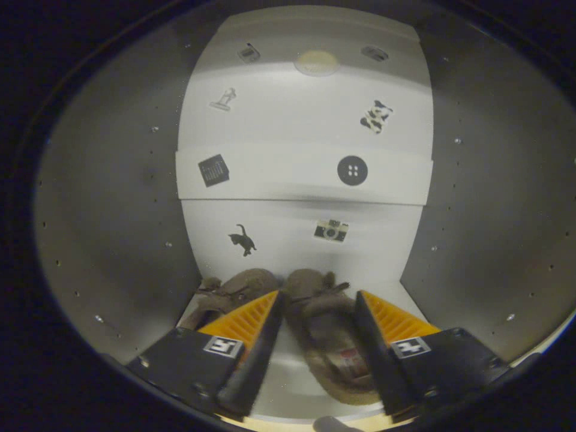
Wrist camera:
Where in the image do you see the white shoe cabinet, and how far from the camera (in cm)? [287, 239], 26.2 centimetres
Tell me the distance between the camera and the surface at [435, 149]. approx. 19.1 centimetres
